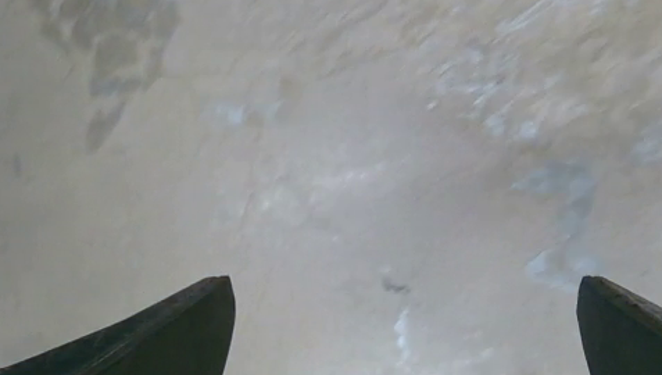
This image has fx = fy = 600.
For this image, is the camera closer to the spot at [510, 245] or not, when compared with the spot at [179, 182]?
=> Yes
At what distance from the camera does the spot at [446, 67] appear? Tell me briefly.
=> 0.251 meters from the camera.
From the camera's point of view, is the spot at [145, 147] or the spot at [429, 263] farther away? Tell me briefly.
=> The spot at [145, 147] is more distant.
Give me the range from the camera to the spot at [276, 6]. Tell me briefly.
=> Depth: 0.280 meters.
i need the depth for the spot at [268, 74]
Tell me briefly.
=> It's about 0.287 meters away.
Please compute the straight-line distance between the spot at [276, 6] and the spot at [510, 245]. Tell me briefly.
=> Best guess: 0.150 meters.
